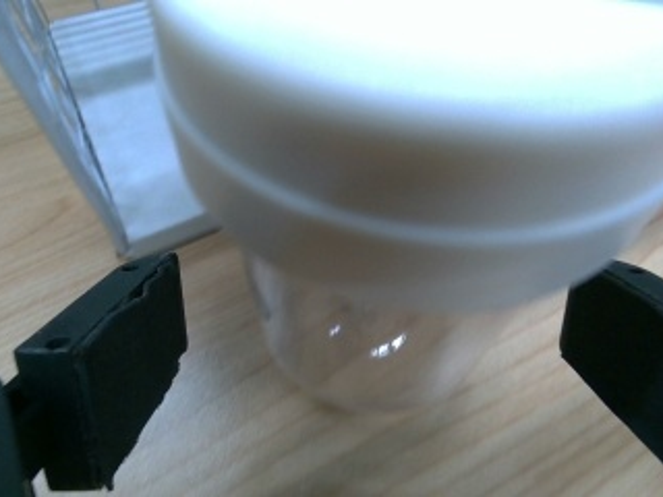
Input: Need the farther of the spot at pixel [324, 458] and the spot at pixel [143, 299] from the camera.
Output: the spot at pixel [324, 458]
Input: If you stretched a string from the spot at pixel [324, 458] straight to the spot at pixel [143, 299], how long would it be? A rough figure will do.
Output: 3 inches
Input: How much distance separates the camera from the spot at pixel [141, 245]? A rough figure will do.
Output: 6 inches
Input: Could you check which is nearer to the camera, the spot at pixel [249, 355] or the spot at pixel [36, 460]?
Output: the spot at pixel [36, 460]
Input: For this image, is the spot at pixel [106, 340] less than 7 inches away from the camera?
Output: yes
